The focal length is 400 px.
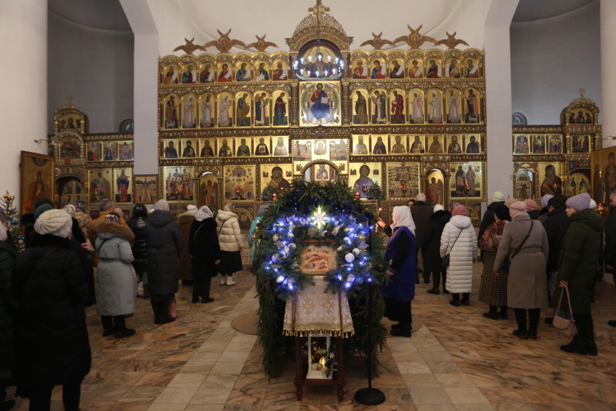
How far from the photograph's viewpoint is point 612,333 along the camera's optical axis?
5.38m

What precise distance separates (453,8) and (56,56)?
795 inches

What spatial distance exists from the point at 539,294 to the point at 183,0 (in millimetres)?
21366

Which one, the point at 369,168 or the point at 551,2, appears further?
the point at 551,2

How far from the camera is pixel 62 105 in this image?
1995 cm

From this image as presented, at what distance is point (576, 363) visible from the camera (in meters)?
4.35

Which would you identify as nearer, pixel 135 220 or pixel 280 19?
pixel 135 220

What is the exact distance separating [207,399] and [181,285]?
5249mm

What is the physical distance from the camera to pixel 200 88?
16.5 m

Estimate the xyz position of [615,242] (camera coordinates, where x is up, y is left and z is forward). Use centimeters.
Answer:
(-53, -443, 570)

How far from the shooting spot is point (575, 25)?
2017 cm

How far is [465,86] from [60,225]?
16.4 metres

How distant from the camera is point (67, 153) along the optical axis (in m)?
17.0

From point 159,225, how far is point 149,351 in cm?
169

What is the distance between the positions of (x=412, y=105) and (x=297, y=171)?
17.9 feet

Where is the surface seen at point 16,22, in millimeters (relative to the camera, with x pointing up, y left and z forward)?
(4429, 7058, 9578)

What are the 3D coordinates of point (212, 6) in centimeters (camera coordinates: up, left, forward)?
(1054, 505, 2094)

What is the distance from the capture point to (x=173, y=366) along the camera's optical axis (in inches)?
173

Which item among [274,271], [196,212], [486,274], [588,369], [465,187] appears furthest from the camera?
[465,187]

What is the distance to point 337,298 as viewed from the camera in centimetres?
362

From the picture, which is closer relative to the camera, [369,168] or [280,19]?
[369,168]

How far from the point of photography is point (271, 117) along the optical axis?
1633 centimetres

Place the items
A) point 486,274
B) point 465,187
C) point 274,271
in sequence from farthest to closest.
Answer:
point 465,187
point 486,274
point 274,271
